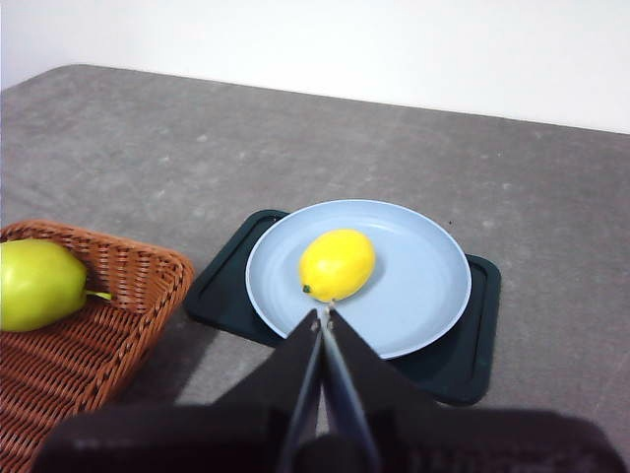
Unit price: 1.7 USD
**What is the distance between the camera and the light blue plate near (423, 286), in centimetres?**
40.0 cm from the camera.

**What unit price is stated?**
1.7 USD

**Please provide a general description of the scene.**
A light blue plate holding a yellow lemon rests on a flat black tray on a dark grey surface. To the left, a reddish-brown woven basket contains a yellowish-green, fruit-like object. A dark gripper extends into view from the bottom of the image.

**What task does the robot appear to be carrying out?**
Moving fruit between a basket and a plate

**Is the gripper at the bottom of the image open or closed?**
The gripper appears to be closed, with its fingertips together.

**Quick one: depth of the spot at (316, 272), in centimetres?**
I'd estimate 36.1 cm.

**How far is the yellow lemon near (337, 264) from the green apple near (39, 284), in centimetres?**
The distance is about 22.5 cm.

